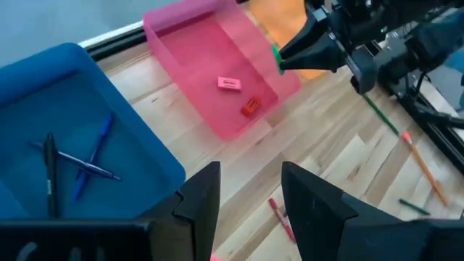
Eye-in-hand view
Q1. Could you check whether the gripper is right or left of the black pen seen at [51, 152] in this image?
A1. right

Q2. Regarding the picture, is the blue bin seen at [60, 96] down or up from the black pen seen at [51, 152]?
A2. up

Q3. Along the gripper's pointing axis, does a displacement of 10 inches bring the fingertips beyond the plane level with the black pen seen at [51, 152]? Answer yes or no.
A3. yes

